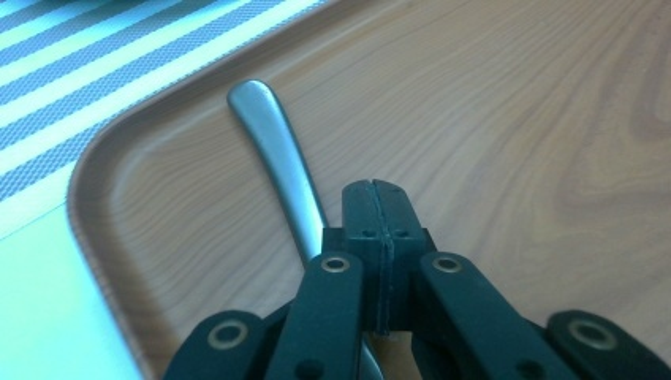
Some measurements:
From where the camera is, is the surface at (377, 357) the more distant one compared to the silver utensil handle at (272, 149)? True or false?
False
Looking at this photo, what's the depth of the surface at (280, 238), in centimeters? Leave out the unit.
11.1
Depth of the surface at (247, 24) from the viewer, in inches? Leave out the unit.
6.3
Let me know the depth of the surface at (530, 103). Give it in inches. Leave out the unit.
5.3
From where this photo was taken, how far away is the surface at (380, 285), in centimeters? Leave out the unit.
7.7
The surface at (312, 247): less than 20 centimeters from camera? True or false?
True
